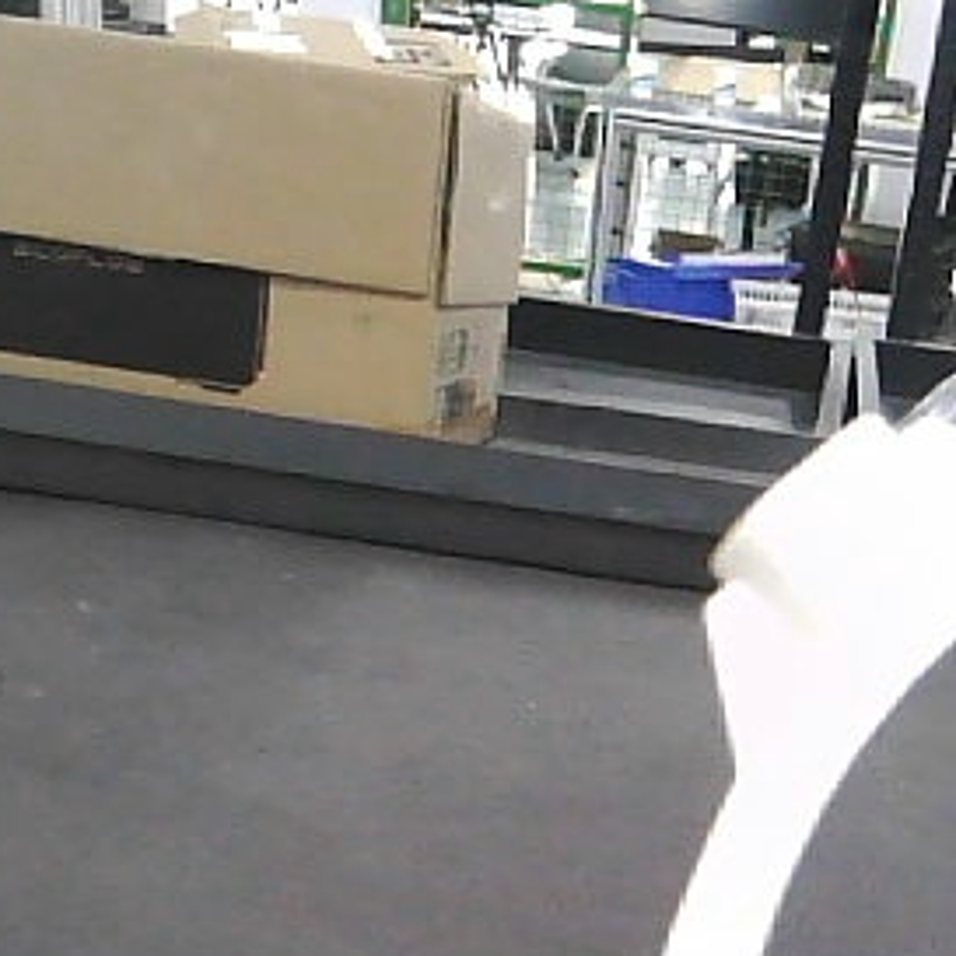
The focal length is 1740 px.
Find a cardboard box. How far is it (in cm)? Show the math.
Position in the image: (278, 232)
Opposite edges: (85, 378), (133, 35)
Size in the image = √((133 − 85)² + (378 − 35)²) = 346 px
Actual size ≈ 21.5 cm
Depth = focal length × actual size / size in the image = 1740 × 21.5 / 346 = 108.1 cm
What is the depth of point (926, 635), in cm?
11.5
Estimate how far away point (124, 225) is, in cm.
108.5
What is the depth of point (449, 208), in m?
1.075
